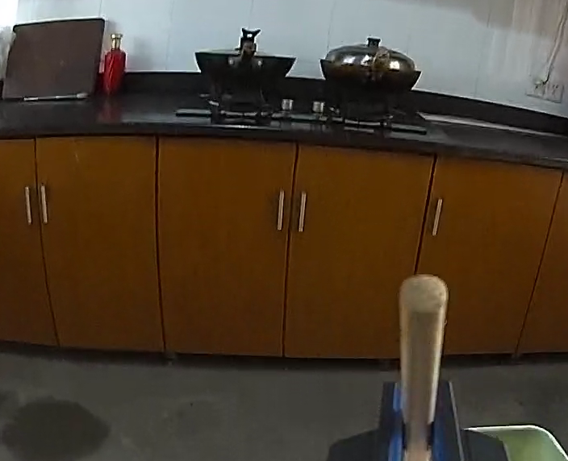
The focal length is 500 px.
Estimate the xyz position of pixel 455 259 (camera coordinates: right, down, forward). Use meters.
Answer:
(0.497, 0.083, 1.383)

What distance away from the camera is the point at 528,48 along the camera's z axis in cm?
168.6

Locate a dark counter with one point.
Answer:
(500,130)

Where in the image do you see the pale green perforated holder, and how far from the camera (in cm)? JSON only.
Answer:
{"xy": [528, 453], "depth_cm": 23.5}

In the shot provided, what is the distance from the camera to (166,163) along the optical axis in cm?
128.2

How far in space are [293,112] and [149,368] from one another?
2.930 feet

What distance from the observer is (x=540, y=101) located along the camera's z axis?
1.752 meters

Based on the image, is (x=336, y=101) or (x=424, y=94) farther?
(x=424, y=94)

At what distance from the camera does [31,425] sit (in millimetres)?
1208

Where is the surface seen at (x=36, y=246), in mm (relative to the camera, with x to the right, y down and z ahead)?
(-748, 28, 1352)

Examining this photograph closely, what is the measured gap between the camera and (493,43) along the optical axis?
5.541 ft

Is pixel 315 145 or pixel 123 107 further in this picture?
pixel 123 107

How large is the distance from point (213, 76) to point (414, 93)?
0.775 m

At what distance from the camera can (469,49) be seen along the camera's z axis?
1.703 metres

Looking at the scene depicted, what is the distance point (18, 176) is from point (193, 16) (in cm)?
82.7

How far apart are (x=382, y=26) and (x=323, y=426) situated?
4.470 ft

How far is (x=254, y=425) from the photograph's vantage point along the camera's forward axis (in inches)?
50.63

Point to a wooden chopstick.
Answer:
[421, 348]

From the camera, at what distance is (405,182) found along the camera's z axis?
1.307 meters

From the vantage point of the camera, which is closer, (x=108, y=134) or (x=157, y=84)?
(x=108, y=134)
